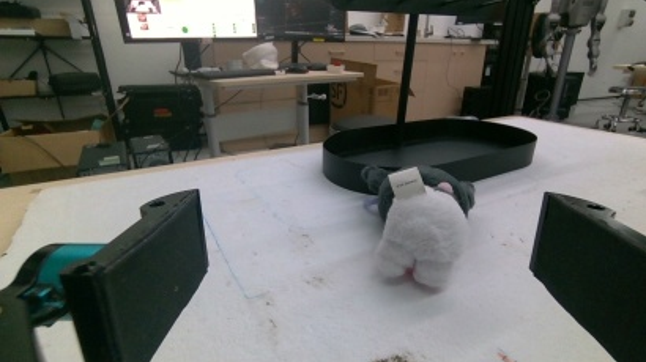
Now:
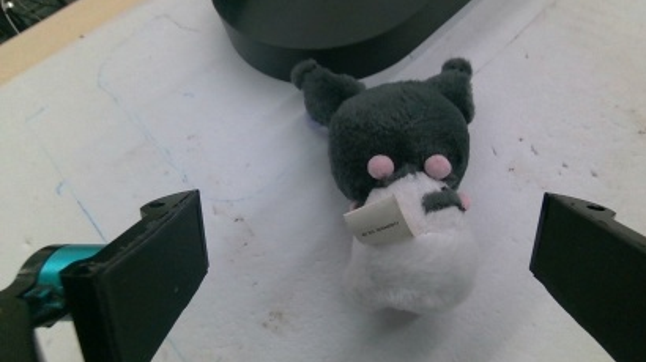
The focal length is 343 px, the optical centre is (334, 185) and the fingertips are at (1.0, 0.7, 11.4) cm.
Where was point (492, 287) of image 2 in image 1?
[487, 293]
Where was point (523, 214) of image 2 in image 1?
[513, 263]
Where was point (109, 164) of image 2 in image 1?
[228, 203]
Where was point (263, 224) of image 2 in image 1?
[321, 239]
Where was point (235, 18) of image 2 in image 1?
[336, 152]
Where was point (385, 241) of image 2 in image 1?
[409, 192]
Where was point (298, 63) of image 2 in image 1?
[366, 166]
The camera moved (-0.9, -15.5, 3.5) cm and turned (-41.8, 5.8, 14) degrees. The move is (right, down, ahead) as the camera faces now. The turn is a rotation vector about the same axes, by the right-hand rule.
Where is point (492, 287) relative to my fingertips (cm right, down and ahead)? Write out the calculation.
Same point in image 1: (487, 293)
Lens distortion: small
With the camera's turn undone = (487, 293) rotated by (41.8, -5.8, -14) degrees = (446, -7)
Parallax in y = -7 − 287 = -294 px
Pixels from centre = -7 − 185 = -192 px
Depth = (focal length × move down − pixels from centre × move ahead) ÷ parallax = (343 × (-15.5) − (-192) × 3.5) ÷ (-294) = (-5316.5 − (-672)) ÷ (-294) = -4644.5 ÷ (-294) = 15.8 cm
Right of the camera = (x − centre x) × depth ÷ focal length = (492 − 334) × 15.8 ÷ 343 = 7.3 cm
Down from the camera = (y − centre y) × depth ÷ focal length = (287 − 185) × 15.8 ÷ 343 = 4.7 cm
From the fingertips = (right, down, depth) − fingertips = (7.3, 4.7, 15.8) − (1.0, 0.7, 11.4) = (6.3, 4.0, 4.4) cm
Between the fingers? no
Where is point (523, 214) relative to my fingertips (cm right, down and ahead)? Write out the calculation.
Same point in image 1: (513, 263)
Lens distortion: small
With the camera's turn undone = (513, 263) rotated by (41.8, -5.8, -14) degrees = (476, -51)
Parallax in y = -51 − 214 = -265 px
Pixels from centre = -51 − 185 = -236 px
Depth = (focal length × move down − pixels from centre × move ahead) ÷ parallax = (343 × (-15.5) − (-236) × 3.5) ÷ (-265) = (-5316.5 − (-826)) ÷ (-265) = -4490.5 ÷ (-265) = 16.9 cm
Right of the camera = (x − centre x) × depth ÷ focal length = (523 − 334) × 16.9 ÷ 343 = 9.3 cm
Down from the camera = (y − centre y) × depth ÷ focal length = (214 − 185) × 16.9 ÷ 343 = 1.4 cm
From the fingertips = (right, down, depth) − fingertips = (9.3, 1.4, 16.9) − (1.0, 0.7, 11.4) = (8.3, 0.7, 5.5) cm
Between the fingers? no
